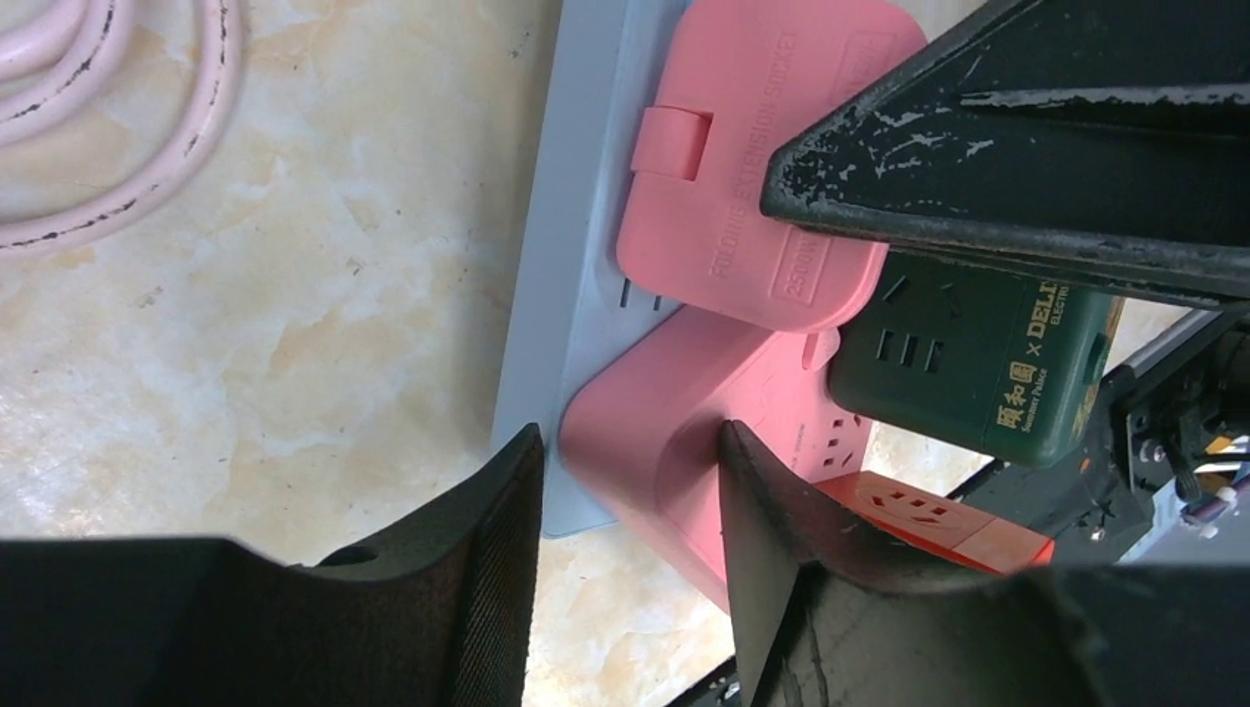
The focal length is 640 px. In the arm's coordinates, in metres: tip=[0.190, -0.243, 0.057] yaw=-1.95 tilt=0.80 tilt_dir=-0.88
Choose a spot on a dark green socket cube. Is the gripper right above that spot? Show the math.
Dark green socket cube: at (970, 361)
Spot straight below the gripper: (635, 436)
Gap right in the image ≈ 0.077 m
Gap up in the image ≈ 0.015 m
Image right, in the arm's axes = (cos(yaw), sin(yaw)) = (cos(-1.95), sin(-1.95)) = (-0.370, -0.929)
Image up, in the arm's axes = (-sin(yaw), cos(yaw)) = (0.929, -0.370)
Move = gap right × image right + gap up × image up = 0.077 × (-0.370, -0.929) + 0.015 × (0.929, -0.370) = (-0.015, -0.077) m
Goal = tip + move = (0.190, -0.243) + (-0.015, -0.077) = (0.175, -0.320) m
Length of the move = √((-0.015)² + (-0.077)²) = 0.078 m
Lined up (within 0.02 m)? 0.078 ≥ 0.02, so no
